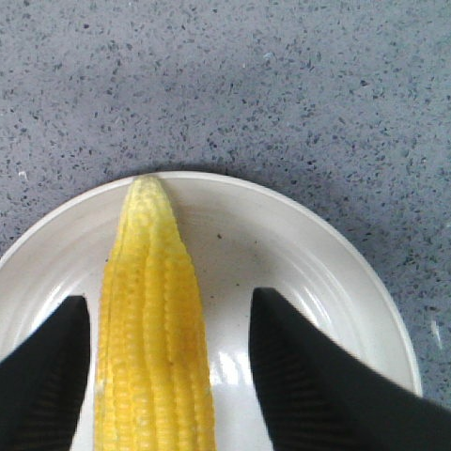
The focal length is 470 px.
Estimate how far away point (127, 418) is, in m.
0.151
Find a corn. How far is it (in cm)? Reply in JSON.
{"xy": [153, 387], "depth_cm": 15.3}
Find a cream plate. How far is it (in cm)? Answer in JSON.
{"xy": [249, 237], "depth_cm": 21.3}
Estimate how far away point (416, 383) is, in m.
0.195
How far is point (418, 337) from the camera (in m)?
0.224
